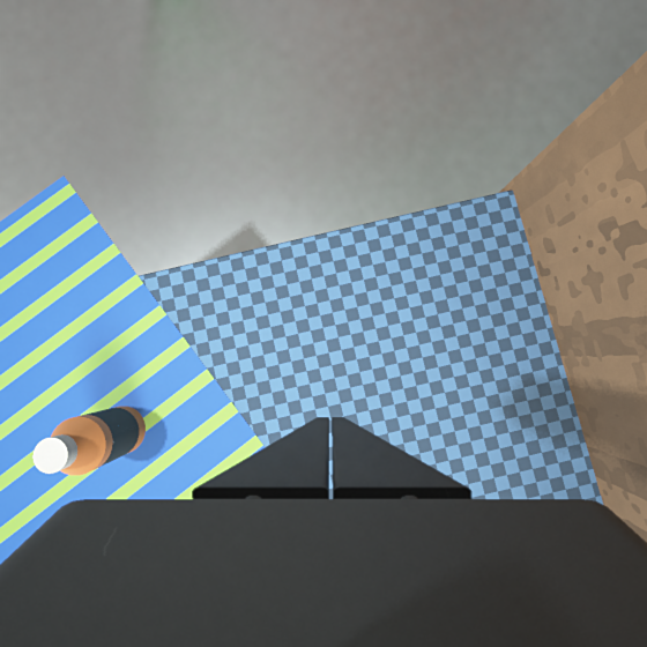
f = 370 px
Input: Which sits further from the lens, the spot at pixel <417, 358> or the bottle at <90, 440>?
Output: The spot at pixel <417, 358>
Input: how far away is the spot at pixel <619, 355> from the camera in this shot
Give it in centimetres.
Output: 34.9 centimetres
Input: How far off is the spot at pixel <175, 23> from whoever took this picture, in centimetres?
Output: 114.6 centimetres
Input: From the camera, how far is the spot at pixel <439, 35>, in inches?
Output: 44.6 inches
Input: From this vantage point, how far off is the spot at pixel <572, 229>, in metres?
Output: 0.372 metres
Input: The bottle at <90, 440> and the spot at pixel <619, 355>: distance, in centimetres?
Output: 49.9 centimetres
